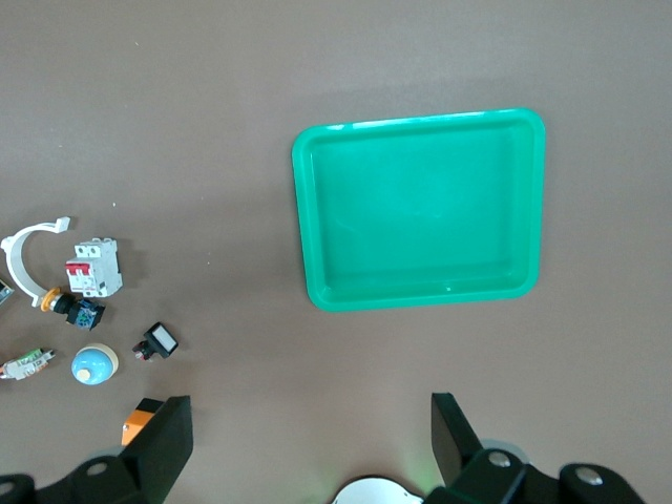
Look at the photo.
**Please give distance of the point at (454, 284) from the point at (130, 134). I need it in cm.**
roughly 51cm

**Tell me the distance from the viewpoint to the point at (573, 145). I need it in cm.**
roughly 55cm

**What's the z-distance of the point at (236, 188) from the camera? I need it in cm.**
roughly 58cm

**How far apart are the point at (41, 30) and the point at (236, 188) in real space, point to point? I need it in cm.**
roughly 31cm

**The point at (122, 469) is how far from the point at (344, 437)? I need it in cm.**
roughly 65cm

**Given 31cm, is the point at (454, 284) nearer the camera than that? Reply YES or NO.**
NO

